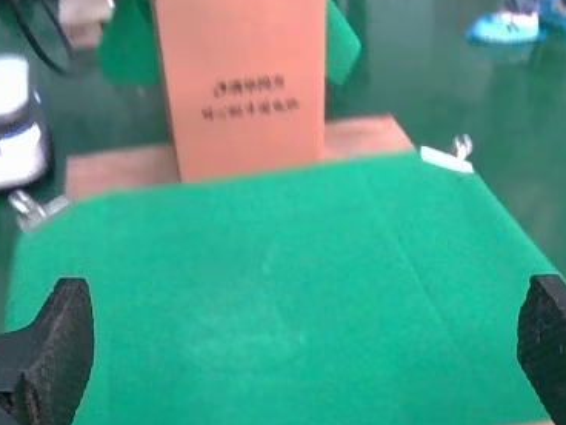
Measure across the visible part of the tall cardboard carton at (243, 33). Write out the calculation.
Physical span ~ 39.5 cm
Edge pixels: (160, 43), (325, 25)
Apparent span = sqrt((325 - 160)**2 + (43 - 25)**2) = 166 px
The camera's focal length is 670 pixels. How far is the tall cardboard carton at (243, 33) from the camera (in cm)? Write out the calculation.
Depth = focal length * physical span / apparent span = 670 * 39.5 / 166 = 159.4 cm
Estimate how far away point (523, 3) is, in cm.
268.7
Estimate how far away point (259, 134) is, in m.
1.769
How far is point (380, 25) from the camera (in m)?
2.832
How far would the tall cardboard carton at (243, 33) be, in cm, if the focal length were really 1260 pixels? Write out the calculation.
Depth = focal length * physical span / apparent span = 1260 * 39.5 / 166 = 299.8 cm
